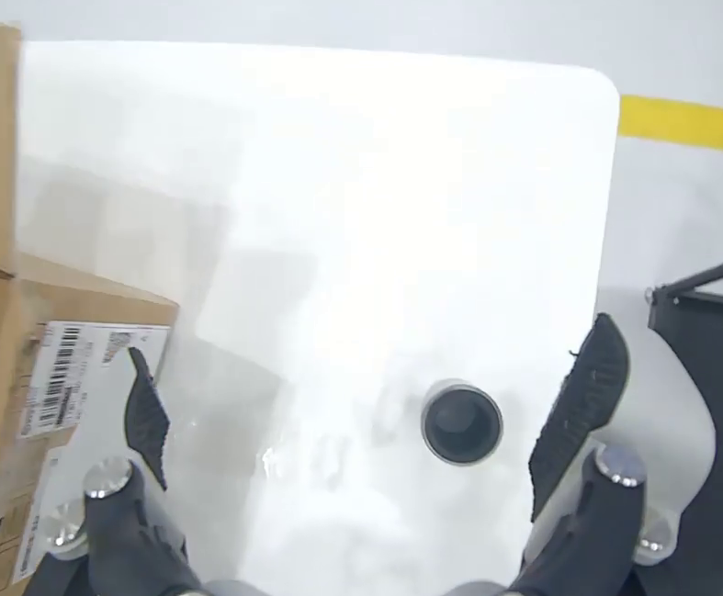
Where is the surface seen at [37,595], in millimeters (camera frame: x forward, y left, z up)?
(69, 56, -51)

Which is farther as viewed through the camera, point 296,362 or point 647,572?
point 296,362

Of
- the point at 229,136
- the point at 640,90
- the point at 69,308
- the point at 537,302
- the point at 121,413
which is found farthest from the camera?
the point at 640,90

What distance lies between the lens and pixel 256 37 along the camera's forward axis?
43.96 inches

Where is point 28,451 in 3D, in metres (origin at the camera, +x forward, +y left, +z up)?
(0.260, 0.207, -0.094)

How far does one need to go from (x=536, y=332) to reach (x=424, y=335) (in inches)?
3.50

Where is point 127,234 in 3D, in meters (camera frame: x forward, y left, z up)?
(0.412, 0.221, 0.059)

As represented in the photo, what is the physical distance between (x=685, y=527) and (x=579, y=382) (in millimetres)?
991

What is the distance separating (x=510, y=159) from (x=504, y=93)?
6.1 cm

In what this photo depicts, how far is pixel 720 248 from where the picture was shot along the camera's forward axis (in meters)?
0.90

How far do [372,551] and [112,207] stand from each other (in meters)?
0.39

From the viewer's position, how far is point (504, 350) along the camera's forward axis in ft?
1.12

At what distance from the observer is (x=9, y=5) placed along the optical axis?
4.071ft

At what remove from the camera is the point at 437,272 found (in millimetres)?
359

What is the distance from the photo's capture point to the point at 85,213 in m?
0.42

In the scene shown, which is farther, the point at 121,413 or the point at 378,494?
the point at 378,494

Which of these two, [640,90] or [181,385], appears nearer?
[181,385]

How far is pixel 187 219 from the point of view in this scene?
0.40m

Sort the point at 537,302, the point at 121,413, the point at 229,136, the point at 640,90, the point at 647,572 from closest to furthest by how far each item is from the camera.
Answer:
the point at 647,572 → the point at 121,413 → the point at 537,302 → the point at 229,136 → the point at 640,90

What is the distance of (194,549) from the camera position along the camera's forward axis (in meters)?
0.36

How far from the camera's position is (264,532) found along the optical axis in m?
0.35

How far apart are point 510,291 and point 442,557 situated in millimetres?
219

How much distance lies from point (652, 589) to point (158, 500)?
0.09 meters
